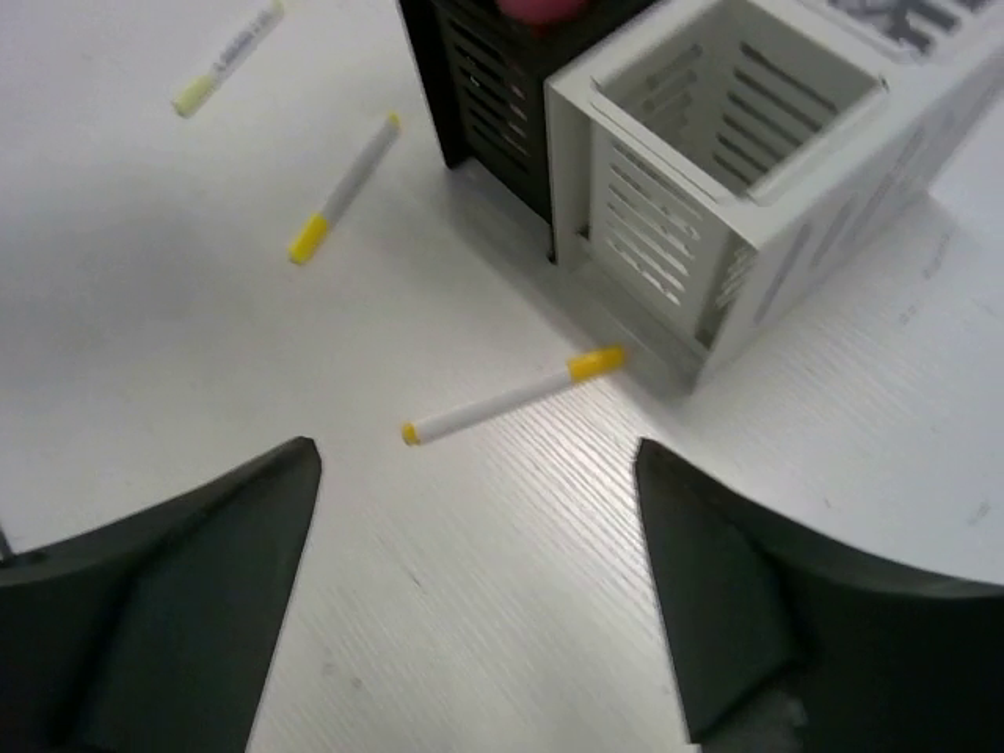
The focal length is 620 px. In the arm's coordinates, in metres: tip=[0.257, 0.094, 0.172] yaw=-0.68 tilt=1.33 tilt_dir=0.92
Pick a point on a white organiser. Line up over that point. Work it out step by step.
White organiser: pixel (758, 134)
Spot straight below the gripper: (526, 563)
Offset right in the image ≈ 0.116 m
Offset up in the image ≈ 0.180 m
Image right, in the arm's axes = (cos(yaw), sin(yaw)) = (cos(-0.68), sin(-0.68)) = (0.778, -0.629)
Image up, in the arm's axes = (-sin(yaw), cos(yaw)) = (0.629, 0.778)
Move = offset right × image right + offset up × image up = 0.116 × (0.778, -0.629) + 0.180 × (0.629, 0.778) = (0.203, 0.067) m
New position = tip + move = (0.257, 0.094) + (0.203, 0.067) = (0.460, 0.161) m
Length of the move = √(0.203² + 0.067²) = 0.214 m
Lined up before the move (within 0.02 m)? 0.214 ≥ 0.02, so no
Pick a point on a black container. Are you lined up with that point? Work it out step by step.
Black container: pixel (504, 58)
Spot straight below the gripper: (526, 563)
Offset right in the image ≈ 0.001 m
Offset up in the image ≈ 0.201 m
Image right, in the arm's axes = (cos(yaw), sin(yaw)) = (cos(-0.68), sin(-0.68)) = (0.778, -0.629)
Image up, in the arm's axes = (-sin(yaw), cos(yaw)) = (0.629, 0.778)
Move = offset right × image right + offset up × image up = 0.001 × (0.778, -0.629) + 0.201 × (0.629, 0.778) = (0.127, 0.156) m
New position = tip + move = (0.257, 0.094) + (0.127, 0.156) = (0.384, 0.250) m
Length of the move = √(0.127² + 0.156²) = 0.201 m
Lined up (within 0.02 m)? 0.201 ≥ 0.02, so no
